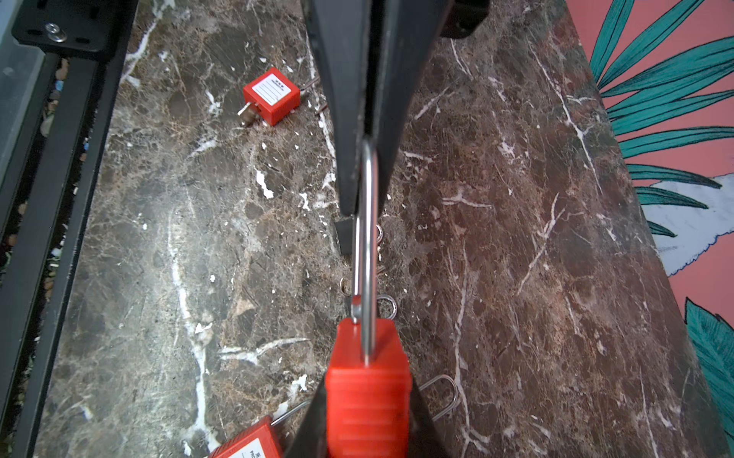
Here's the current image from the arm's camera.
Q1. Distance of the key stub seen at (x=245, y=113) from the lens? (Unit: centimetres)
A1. Approx. 27.7 cm.

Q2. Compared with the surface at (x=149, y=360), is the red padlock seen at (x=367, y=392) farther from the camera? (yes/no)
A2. No.

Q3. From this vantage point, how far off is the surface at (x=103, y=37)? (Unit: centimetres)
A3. Approx. 25.3 cm.

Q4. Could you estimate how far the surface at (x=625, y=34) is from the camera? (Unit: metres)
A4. Approx. 0.468 m.

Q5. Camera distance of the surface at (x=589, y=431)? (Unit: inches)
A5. Approx. 11.1 in.

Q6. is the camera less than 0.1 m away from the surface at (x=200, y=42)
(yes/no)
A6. No.

